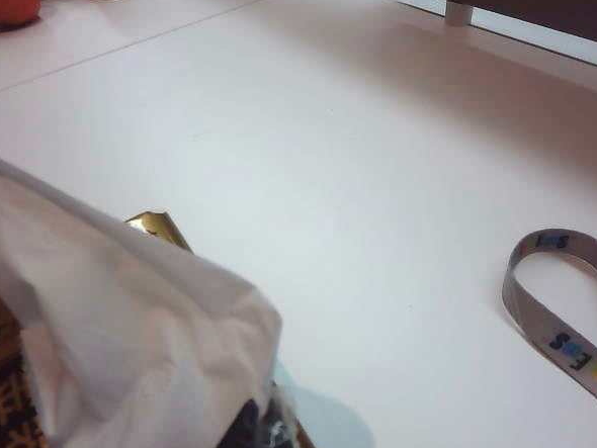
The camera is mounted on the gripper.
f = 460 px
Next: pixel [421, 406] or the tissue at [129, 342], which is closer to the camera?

The tissue at [129, 342]

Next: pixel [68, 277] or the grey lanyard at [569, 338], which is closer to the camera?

Pixel [68, 277]

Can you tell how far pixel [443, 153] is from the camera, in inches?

11.3 in

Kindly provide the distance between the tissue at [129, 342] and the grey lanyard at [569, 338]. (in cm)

16.4 cm

